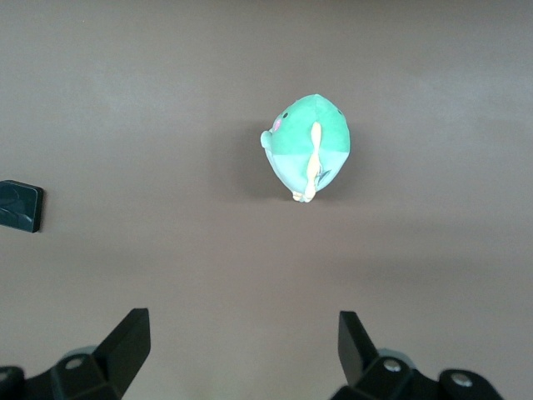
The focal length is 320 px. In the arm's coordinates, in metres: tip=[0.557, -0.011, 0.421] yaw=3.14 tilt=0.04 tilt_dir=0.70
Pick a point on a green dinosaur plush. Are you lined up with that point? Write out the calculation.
Green dinosaur plush: pixel (307, 147)
Spot straight below the gripper: (266, 201)
Offset right in the picture ≈ 0.055 m
Offset up in the picture ≈ 0.091 m
Picture right, in the arm's axes = (cos(yaw), sin(yaw)) = (cos(3.14), sin(3.14)) = (-1.000, 0.002)
Picture up, in the arm's axes = (-sin(yaw), cos(yaw)) = (-0.002, -1.000)
Move = offset right × picture right + offset up × picture up = 0.055 × (-1.000, 0.002) + 0.091 × (-0.002, -1.000) = (-0.055, -0.091) m
Goal = tip + move = (0.557, -0.011) + (-0.055, -0.091) = (0.502, -0.102) m
Distance to move = √((-0.055)² + (-0.091)²) = 0.106 m
Lined up (within 0.02 m)? 0.106 ≥ 0.02, so no
